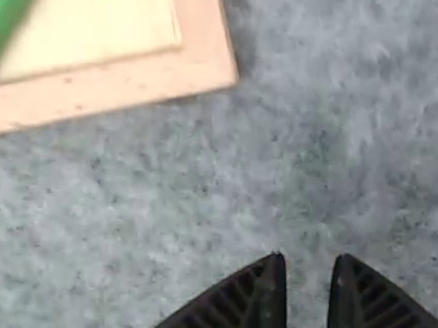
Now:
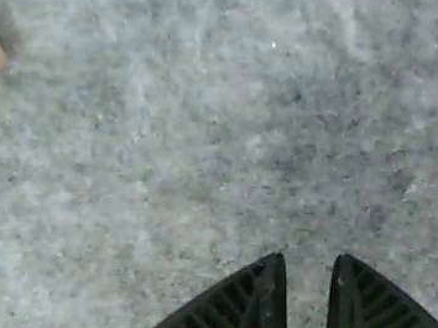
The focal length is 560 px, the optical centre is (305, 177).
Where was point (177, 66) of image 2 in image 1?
[388, 128]
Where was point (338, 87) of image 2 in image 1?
out of view
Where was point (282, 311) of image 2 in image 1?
on the gripper
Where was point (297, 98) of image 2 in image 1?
out of view
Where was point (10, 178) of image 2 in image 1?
[205, 187]
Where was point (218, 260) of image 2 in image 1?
hidden
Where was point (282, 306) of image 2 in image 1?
on the gripper
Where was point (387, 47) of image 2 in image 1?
out of view
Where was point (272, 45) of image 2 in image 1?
out of view
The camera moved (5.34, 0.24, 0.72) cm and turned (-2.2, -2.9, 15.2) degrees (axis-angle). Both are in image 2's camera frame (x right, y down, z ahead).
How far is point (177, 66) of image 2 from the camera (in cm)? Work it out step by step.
In image 1: (388, 128)
Lens distortion: small
Corrected for the turn = (388, 128) rotated by (2.2, 2.9, -15.2) degrees = (398, 82)
Parallax in x = 398 - 177 = 221 px
Pixels from centre = 398 - 305 = 93 px
Depth = (focal length * move right - pixels from centre * move ahead) / parallax = (560 * 5.34 - 93 * 0.72) / 221 = (2990.4 - 66.96) / 221 = 2923.44 / 221 = 13.2 cm
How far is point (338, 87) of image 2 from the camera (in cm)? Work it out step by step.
In image 1: out of view, so can't triangulate
Depth by eye: about 13.4 cm
